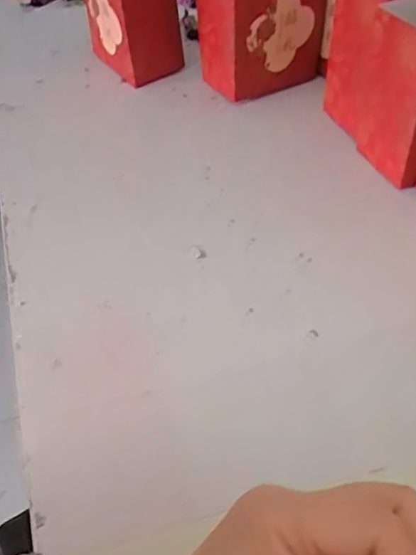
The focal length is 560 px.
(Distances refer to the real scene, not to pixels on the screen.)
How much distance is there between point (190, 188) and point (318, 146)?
13.0 cm

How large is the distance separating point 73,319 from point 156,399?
8.8 centimetres

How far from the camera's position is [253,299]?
402 millimetres

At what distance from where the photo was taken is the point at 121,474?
0.33 m

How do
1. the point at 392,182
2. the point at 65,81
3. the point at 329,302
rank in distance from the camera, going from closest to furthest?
1. the point at 329,302
2. the point at 392,182
3. the point at 65,81

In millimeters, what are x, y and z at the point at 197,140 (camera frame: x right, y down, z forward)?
(-10, -126, 514)

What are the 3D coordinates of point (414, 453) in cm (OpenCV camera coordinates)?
(11.7, 10.0, 32.7)

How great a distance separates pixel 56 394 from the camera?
356mm

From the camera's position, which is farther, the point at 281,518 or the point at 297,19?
the point at 297,19

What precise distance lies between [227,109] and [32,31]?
304 millimetres

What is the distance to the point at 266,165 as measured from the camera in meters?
0.50

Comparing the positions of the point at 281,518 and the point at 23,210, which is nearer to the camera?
the point at 281,518

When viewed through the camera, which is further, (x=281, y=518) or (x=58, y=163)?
(x=58, y=163)

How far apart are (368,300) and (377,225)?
7.8 cm

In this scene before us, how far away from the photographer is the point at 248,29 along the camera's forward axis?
1.680 ft

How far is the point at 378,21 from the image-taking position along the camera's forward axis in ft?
1.40

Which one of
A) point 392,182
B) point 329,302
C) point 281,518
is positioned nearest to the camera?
point 281,518

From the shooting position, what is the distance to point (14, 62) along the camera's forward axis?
62.5 centimetres

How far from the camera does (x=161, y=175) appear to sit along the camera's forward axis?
492mm

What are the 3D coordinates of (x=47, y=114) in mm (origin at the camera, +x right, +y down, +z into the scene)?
(-161, -164, 554)

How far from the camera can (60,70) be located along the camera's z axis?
610 millimetres

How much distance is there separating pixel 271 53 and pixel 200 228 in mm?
210

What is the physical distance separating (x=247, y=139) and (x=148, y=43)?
14.5 cm
